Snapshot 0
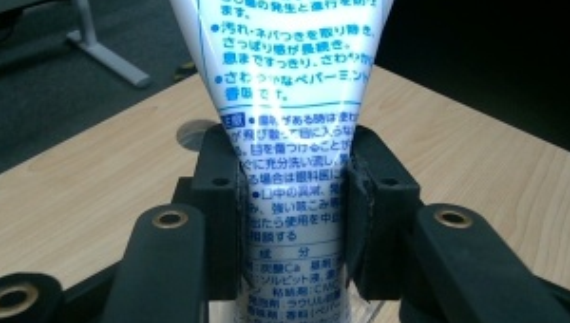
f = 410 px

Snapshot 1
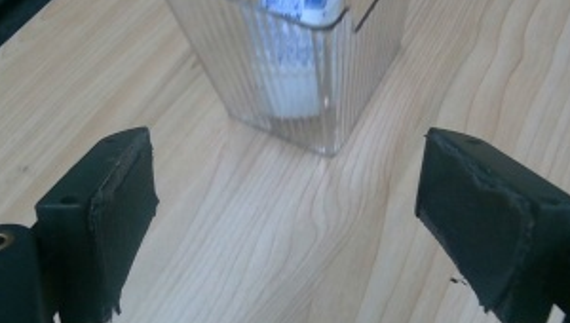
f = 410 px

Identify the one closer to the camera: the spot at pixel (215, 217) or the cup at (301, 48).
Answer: The cup at (301, 48), by the look of it.
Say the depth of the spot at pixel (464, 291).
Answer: Approximately 8 in.
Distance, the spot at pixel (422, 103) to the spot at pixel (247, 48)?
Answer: Estimated: 5 in.
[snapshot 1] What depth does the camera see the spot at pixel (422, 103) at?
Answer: 10 in from the camera.
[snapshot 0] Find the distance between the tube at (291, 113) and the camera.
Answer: Roughly 4 in.
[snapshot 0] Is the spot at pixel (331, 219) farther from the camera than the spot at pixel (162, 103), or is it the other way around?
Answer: The more distant is the spot at pixel (162, 103).
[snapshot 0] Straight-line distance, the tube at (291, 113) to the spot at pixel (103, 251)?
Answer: About 10 in.
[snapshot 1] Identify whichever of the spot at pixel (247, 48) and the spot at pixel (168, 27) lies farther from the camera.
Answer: The spot at pixel (168, 27) is more distant.
